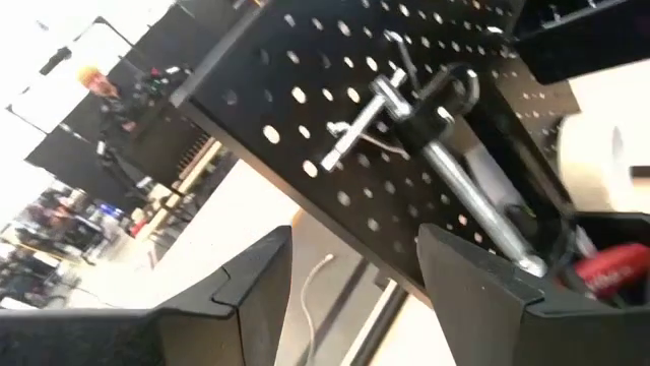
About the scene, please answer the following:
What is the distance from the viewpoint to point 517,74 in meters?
0.282

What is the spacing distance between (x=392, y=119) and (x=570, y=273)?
165 millimetres

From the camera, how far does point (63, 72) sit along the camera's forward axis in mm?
2563

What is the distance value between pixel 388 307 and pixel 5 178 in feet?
11.276

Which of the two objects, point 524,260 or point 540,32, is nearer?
point 524,260

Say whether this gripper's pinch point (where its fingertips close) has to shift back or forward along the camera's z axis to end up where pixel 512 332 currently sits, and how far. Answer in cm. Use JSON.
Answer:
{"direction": "back", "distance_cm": 4.9}

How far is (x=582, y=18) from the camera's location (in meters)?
0.219

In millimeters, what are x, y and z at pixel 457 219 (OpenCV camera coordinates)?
(82, 21, 207)

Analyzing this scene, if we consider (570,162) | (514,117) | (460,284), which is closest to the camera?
(460,284)

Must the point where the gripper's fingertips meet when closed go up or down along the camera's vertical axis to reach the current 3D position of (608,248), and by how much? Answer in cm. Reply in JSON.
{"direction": "down", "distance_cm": 2.6}

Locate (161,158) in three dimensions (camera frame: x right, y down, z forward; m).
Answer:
(-1.102, -0.189, 2.179)

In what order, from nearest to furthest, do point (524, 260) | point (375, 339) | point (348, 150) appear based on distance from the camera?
point (348, 150)
point (524, 260)
point (375, 339)

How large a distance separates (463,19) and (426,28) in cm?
5.0

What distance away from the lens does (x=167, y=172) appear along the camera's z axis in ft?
7.182

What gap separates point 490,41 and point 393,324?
1.197 feet

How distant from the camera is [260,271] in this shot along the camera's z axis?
7.2cm

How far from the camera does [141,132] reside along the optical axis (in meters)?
2.116

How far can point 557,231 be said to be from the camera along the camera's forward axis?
0.726ft

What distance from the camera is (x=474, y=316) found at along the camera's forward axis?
0.239ft

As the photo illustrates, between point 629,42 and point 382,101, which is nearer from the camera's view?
point 382,101

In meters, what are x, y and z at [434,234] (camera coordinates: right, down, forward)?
(0.031, 0.014, 0.096)

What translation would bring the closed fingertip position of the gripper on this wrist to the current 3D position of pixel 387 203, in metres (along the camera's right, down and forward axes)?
(0.022, -0.010, 0.068)

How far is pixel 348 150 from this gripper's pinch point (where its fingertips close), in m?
0.066

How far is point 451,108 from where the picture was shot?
0.182m

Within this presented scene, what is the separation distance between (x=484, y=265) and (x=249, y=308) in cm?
5.3

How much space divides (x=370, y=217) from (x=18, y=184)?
11.634 ft

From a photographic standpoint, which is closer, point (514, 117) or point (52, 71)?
point (514, 117)
